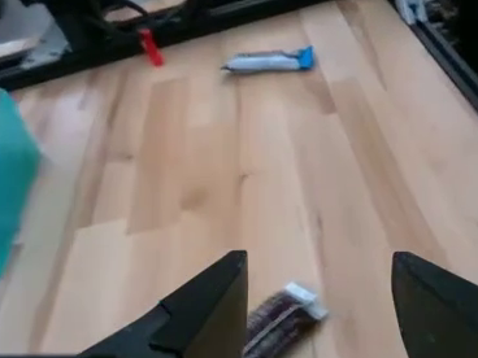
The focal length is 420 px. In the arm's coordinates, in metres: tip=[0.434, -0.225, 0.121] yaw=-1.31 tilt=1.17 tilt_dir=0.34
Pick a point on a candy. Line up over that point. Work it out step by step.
Candy: at (277, 328)
Where the gripper would land: below the picture
Offset right in the picture ≈ -0.034 m
Offset up in the picture ≈ 0.045 m
Picture right, in the arm's axes = (cos(yaw), sin(yaw)) = (cos(-1.31), sin(-1.31)) = (0.258, -0.966)
Picture up, in the arm's axes = (-sin(yaw), cos(yaw)) = (0.966, 0.258)
Move = offset right * picture right + offset up * picture up = -0.034 * (0.258, -0.966) + 0.045 * (0.966, 0.258) = (0.035, 0.044) m
Goal = tip + move = (0.434, -0.225) + (0.035, 0.044) = (0.469, -0.181) m
Distance to move = sqrt(0.035^2 + 0.044^2) = 0.056 m
Lined up before the move (within 0.02 m)? 0.056 >= 0.02, so no
